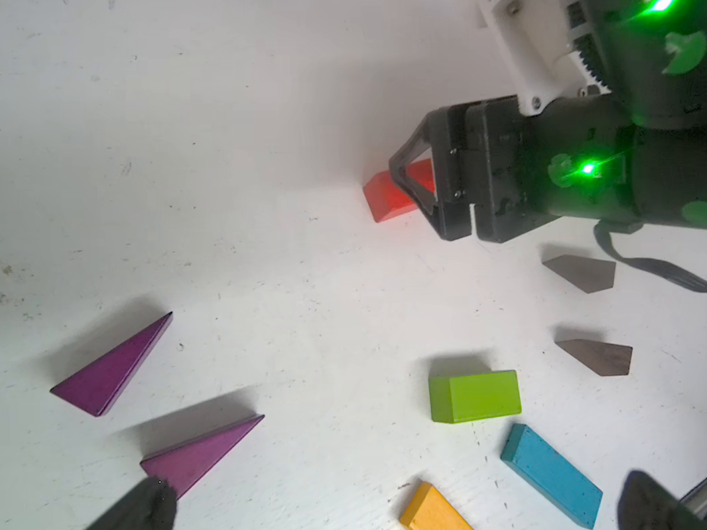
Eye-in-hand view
Operator: Is the green brick at x=474, y=396 right of the gripper or left of it?
A) right B) left
Robot: A)
Operator: i need the depth for the green brick at x=474, y=396
A) 322 mm B) 144 mm C) 96 mm D) 215 mm
Robot: A)
